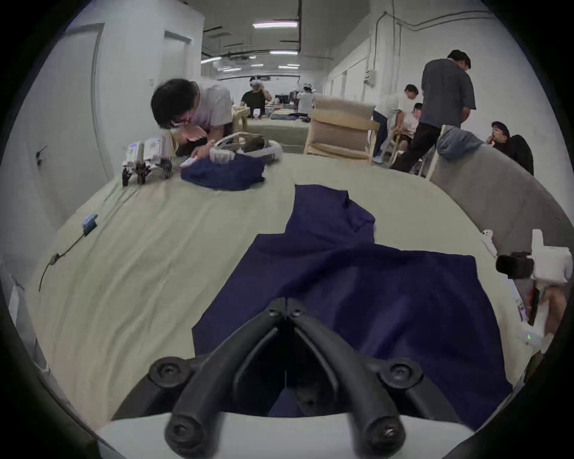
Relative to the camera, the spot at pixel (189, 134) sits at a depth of 67.5 cm.
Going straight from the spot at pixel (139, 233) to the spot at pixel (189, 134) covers 61.5 cm.
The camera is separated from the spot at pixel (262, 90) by 231.0 cm.
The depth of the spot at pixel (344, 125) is 93.3 cm.
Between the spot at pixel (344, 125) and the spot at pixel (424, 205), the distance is 74.0 cm.
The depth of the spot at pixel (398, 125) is 196.7 cm.
